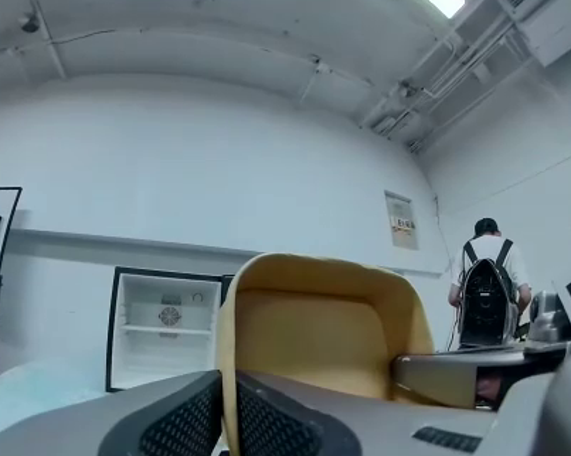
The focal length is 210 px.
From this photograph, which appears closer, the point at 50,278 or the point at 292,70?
the point at 50,278

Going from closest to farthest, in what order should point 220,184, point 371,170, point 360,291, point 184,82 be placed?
point 360,291
point 220,184
point 184,82
point 371,170

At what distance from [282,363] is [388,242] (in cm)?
204.3

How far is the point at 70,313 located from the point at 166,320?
782 millimetres

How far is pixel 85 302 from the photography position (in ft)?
2.882

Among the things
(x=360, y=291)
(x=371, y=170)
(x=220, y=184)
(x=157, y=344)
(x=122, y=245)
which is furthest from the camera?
(x=371, y=170)

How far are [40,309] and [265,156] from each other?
1966mm

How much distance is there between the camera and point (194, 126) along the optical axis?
1.537 meters

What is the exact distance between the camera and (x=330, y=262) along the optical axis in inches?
5.62

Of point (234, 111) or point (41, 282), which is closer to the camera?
point (41, 282)

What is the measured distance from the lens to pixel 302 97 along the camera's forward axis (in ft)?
6.465

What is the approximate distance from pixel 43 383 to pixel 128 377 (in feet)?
2.939

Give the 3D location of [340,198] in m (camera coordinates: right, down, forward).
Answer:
(0.464, -0.245, 1.855)

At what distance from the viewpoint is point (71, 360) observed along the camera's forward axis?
70.7cm

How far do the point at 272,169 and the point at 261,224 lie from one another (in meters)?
0.484

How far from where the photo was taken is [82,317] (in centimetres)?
83.8

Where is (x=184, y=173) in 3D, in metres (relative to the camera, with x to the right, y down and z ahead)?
(-0.675, -0.399, 1.367)

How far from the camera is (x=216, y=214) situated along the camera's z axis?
1357 millimetres

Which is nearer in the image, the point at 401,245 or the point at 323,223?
the point at 323,223

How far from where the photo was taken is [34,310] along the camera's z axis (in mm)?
685

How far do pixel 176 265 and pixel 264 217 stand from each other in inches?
26.75

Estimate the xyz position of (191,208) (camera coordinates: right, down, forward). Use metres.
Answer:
(-0.596, -0.138, 1.301)

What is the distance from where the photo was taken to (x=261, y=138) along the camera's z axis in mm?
1746
